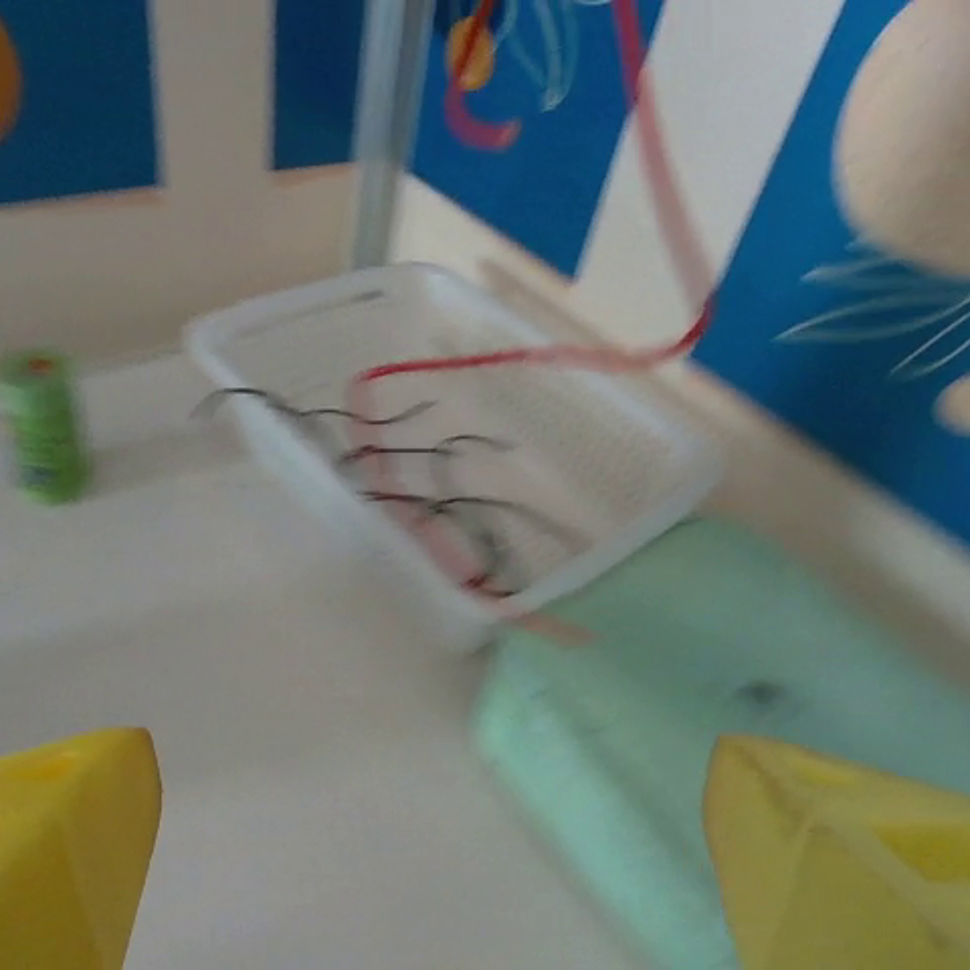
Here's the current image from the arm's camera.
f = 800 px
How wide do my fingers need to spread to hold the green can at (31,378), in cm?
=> 4.6 centimeters
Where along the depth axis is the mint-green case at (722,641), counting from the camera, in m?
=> 0.475 meters
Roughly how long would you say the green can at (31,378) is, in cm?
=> 11.0 centimeters
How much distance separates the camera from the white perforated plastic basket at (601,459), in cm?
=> 64.8 centimeters
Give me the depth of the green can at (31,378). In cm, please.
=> 52.1 centimeters
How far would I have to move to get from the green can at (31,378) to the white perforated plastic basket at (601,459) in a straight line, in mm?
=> 426 millimeters
